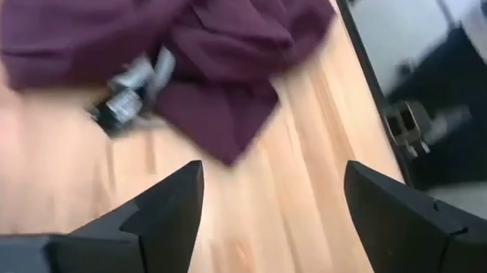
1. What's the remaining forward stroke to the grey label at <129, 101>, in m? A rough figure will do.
About 0.27 m, forward only.
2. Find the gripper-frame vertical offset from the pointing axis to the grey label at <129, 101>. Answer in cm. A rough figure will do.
You'd move 5 cm down.
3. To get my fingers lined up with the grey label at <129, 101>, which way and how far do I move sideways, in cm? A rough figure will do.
Should be 16 cm to the left.
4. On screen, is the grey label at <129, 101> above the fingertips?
Yes.
